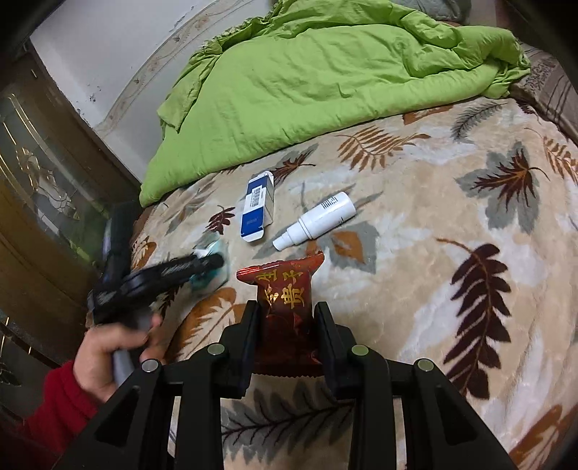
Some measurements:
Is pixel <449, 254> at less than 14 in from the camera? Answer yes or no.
Yes.
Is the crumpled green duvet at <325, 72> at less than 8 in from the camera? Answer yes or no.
No.
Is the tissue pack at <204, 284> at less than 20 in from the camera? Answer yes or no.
Yes.
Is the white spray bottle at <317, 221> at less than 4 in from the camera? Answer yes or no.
No.
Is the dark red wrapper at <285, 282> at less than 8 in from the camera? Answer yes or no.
Yes.
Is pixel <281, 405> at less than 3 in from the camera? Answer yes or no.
No.
